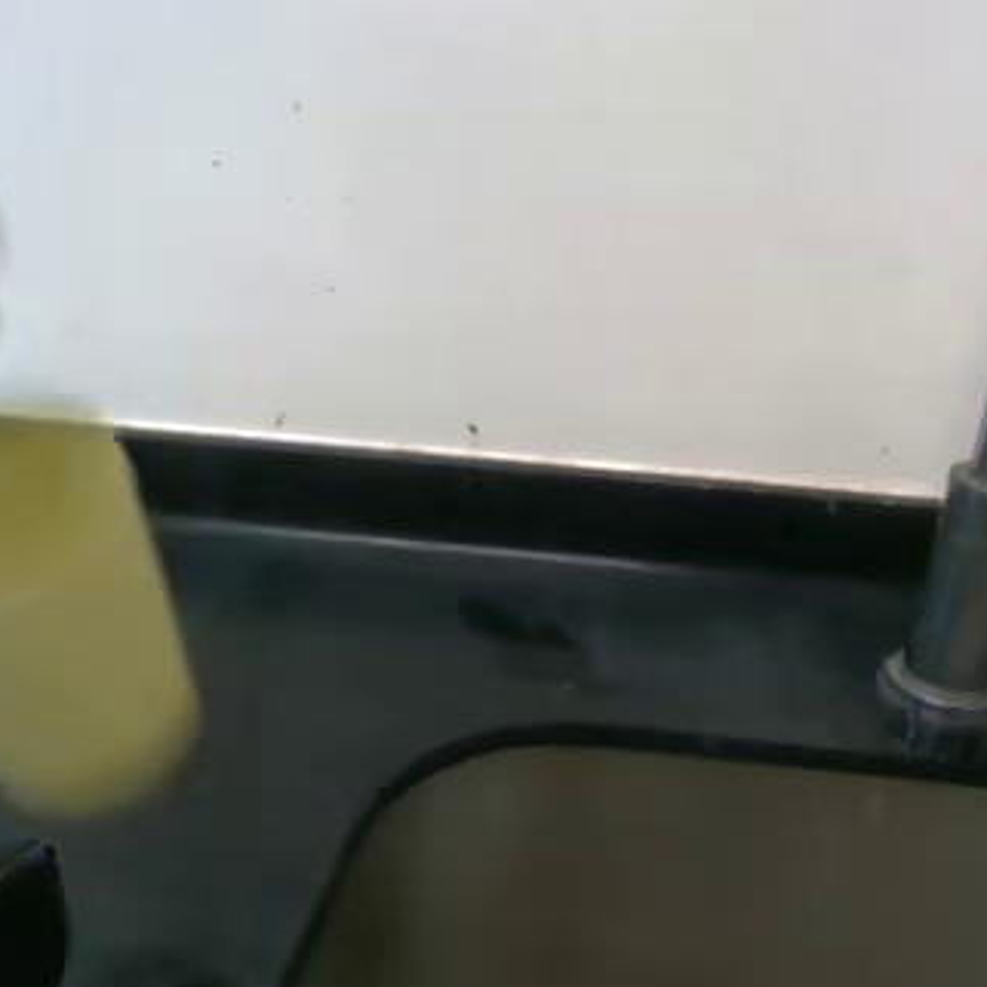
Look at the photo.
Prompt: Shifting the gripper to the camera's left: is that moving closer to the yellow cup?
Response: yes

Prompt: Which half of the photo would a careless crop have to discard to lose the yellow cup, left or right?
Response: left

